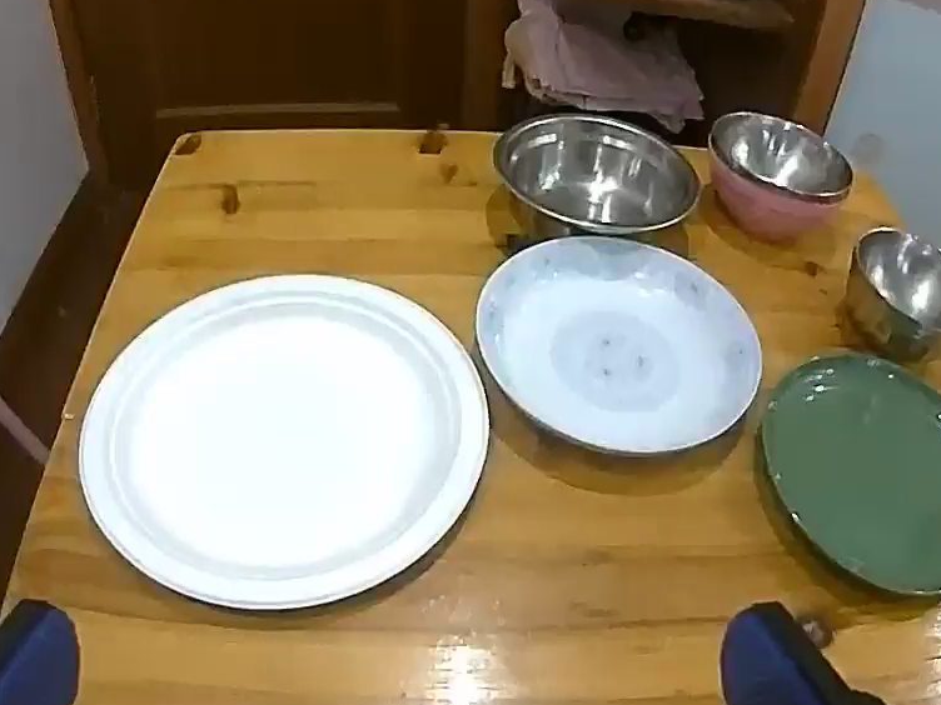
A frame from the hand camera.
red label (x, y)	No red label in view.
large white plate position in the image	x=282, y=439
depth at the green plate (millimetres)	399
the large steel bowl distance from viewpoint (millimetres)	569
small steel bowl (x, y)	x=914, y=291
